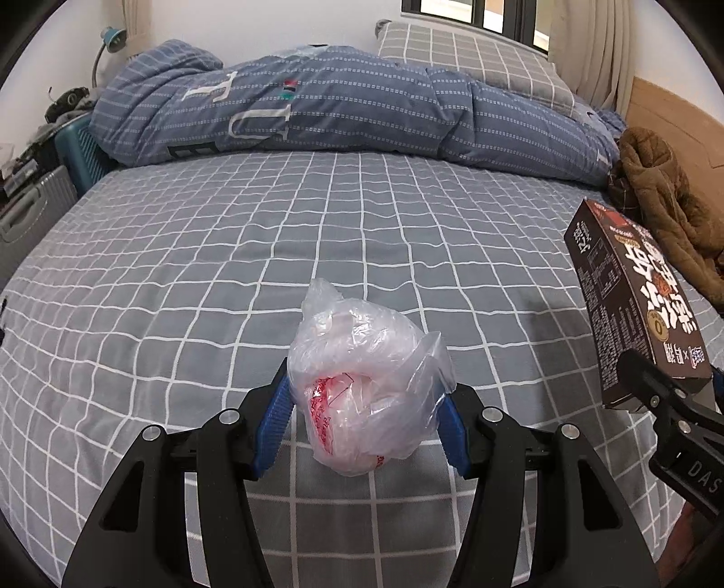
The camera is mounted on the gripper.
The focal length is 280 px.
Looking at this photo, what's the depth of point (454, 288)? 259 mm.
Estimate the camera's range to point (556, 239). Approximately 363 mm.
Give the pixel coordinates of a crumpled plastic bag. (369, 388)
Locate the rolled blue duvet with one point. (343, 108)
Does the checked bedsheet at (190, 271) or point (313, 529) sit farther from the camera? The checked bedsheet at (190, 271), it's more distant.
